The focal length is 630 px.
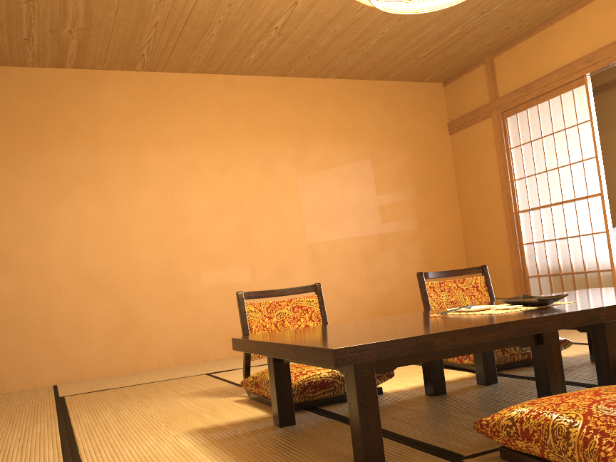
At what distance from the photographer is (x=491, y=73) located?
589 cm

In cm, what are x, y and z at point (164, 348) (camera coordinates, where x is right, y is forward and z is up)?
(-118, 520, -97)

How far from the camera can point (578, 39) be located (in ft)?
16.2

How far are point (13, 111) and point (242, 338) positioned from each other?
3.49 m

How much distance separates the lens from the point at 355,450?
184 centimetres

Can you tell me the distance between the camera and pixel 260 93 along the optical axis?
19.0 ft

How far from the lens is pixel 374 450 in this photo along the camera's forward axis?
180cm

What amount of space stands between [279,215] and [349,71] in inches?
60.2

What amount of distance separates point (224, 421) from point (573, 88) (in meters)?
3.95

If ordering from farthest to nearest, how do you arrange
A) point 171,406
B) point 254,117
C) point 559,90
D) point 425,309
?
1. point 254,117
2. point 559,90
3. point 425,309
4. point 171,406

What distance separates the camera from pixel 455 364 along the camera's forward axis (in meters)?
3.43

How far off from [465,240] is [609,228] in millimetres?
1775

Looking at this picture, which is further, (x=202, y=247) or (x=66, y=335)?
(x=202, y=247)

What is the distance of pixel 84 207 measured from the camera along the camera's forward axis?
510 centimetres

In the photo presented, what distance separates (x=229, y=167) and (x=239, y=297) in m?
2.51

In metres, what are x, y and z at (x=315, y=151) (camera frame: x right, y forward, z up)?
(0.07, 5.94, 0.75)

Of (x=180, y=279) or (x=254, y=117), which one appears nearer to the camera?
(x=180, y=279)

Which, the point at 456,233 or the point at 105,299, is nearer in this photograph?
the point at 105,299

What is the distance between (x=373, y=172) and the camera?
616 cm

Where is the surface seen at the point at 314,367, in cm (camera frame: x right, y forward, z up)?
(3, 289, -63)

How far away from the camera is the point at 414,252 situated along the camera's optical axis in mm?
6220

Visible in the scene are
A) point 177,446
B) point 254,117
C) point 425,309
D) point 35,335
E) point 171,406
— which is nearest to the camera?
point 177,446

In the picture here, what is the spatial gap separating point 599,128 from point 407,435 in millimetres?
5831
